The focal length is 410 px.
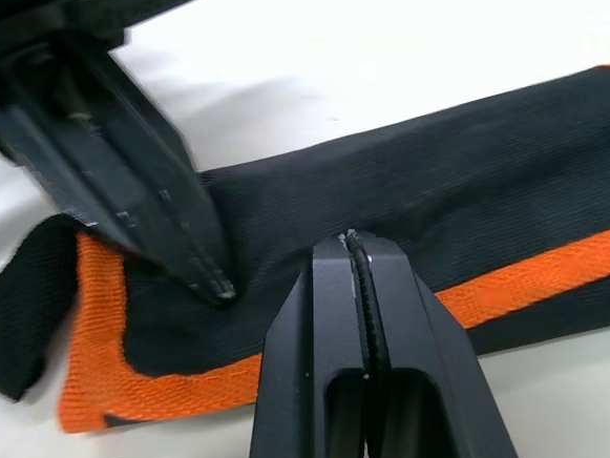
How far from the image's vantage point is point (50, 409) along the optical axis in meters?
0.097

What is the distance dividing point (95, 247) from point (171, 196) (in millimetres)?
28

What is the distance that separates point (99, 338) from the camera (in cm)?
9.7

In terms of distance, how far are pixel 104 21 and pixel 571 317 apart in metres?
0.135

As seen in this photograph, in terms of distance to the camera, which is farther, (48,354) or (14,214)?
(14,214)

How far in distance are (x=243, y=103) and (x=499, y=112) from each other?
88mm

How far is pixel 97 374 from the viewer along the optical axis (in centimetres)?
9.3

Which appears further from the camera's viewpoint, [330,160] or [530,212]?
[330,160]

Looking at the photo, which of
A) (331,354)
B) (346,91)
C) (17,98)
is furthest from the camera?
(346,91)

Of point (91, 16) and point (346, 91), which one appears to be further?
point (346, 91)

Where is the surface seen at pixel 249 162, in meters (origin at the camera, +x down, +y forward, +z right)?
(-0.020, 0.125, -0.017)

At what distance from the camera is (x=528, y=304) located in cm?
9.3

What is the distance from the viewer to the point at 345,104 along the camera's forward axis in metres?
0.146

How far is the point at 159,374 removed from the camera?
3.63 inches

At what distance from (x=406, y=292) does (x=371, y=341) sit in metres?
0.011

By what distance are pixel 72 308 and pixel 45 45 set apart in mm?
65

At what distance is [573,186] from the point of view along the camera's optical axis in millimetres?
105

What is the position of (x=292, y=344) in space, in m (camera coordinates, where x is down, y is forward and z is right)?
(0.018, 0.065, -0.002)

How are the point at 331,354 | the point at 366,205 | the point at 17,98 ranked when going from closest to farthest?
the point at 331,354 < the point at 17,98 < the point at 366,205

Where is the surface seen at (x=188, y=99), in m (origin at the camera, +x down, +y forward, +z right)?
(-0.049, 0.156, -0.044)

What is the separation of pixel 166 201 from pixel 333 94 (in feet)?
0.269

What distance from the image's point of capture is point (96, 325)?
0.323 feet

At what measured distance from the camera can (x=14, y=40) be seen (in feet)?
0.299
